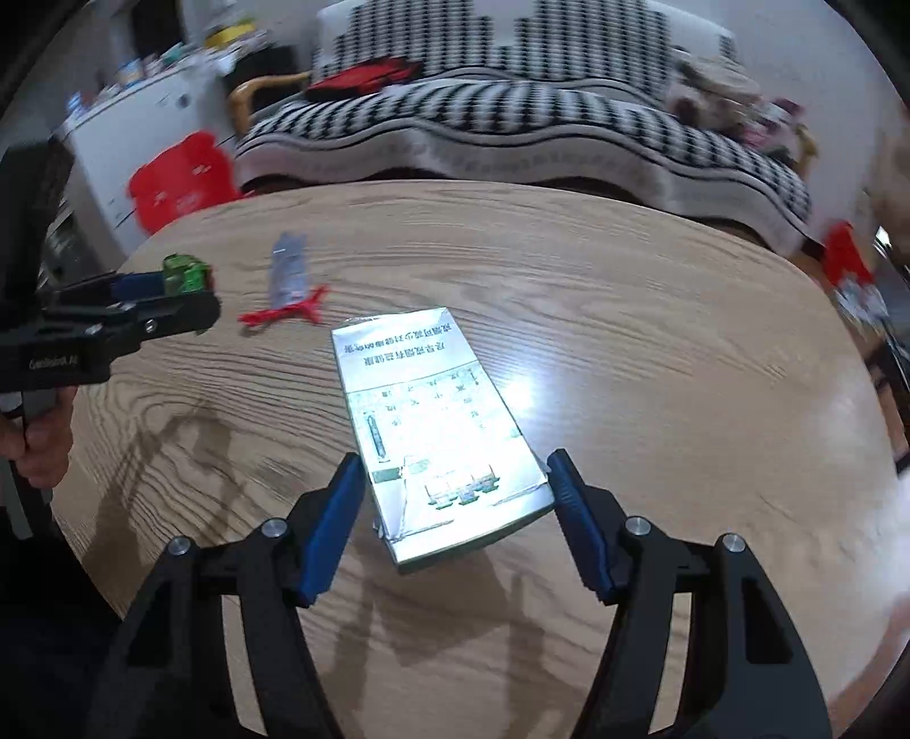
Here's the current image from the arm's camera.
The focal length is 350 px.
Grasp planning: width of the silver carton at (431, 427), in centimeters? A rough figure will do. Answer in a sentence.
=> Width-wise, the silver carton at (431, 427) comes in at 6 centimeters.
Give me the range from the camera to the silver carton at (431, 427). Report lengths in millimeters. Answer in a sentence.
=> In camera coordinates, the silver carton at (431, 427) has a depth of 124 millimeters.
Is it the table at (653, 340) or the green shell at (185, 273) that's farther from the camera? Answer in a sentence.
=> In terms of distance to the camera, between the table at (653, 340) and the green shell at (185, 273) the larger belongs to the table.
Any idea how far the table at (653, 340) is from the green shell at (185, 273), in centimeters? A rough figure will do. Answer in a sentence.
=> Measured point to point, the table at (653, 340) and the green shell at (185, 273) are 31 centimeters apart.
